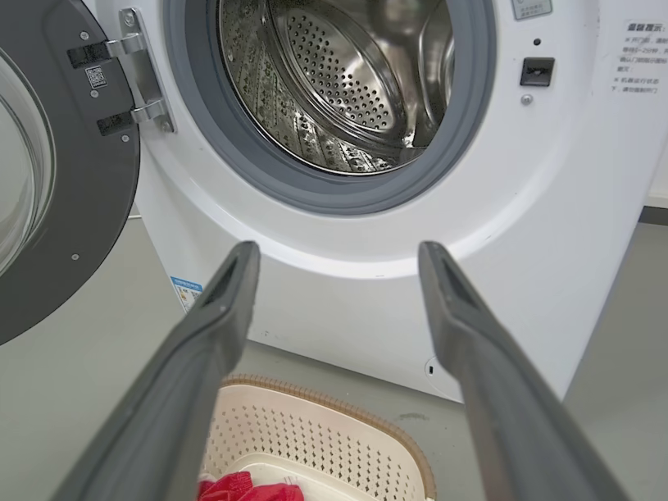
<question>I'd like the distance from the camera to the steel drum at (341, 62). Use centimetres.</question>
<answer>74.4</answer>
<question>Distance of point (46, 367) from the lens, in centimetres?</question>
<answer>75.1</answer>
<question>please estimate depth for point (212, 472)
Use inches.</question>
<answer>20.3</answer>
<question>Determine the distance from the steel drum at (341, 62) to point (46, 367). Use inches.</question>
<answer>31.3</answer>
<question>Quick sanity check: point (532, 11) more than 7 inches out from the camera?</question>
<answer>yes</answer>
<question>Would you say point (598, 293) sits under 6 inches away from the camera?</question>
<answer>no</answer>
